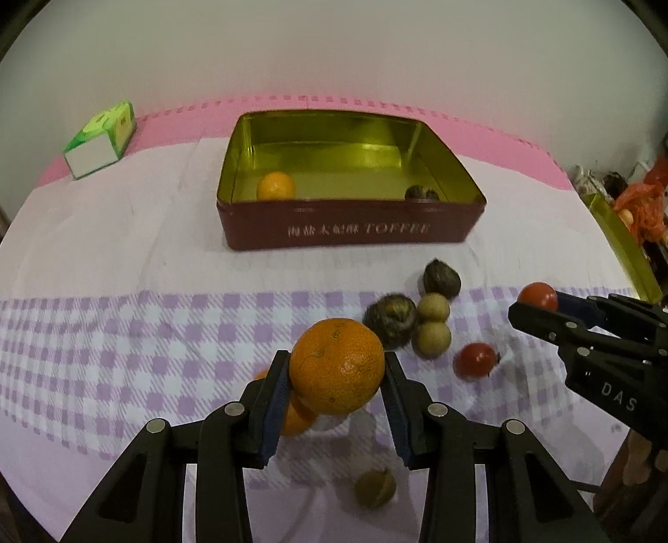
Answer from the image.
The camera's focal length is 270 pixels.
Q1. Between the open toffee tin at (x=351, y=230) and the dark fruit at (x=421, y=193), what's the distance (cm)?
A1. The open toffee tin at (x=351, y=230) and the dark fruit at (x=421, y=193) are 9 centimeters apart.

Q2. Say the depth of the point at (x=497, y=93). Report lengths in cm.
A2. Along the camera's viewing axis, the point at (x=497, y=93) is 40 centimeters out.

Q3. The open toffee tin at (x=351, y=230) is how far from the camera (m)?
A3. Measured from the camera, the open toffee tin at (x=351, y=230) is 0.22 meters away.

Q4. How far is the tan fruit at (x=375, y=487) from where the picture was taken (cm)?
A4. The estimated depth of the tan fruit at (x=375, y=487) from the camera is 11 centimeters.

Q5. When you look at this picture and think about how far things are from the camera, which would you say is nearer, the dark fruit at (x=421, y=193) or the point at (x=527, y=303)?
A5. In this photo, of the dark fruit at (x=421, y=193) and the point at (x=527, y=303), the one closer to the camera is the point at (x=527, y=303).

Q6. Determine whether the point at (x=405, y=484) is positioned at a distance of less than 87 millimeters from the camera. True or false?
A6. false

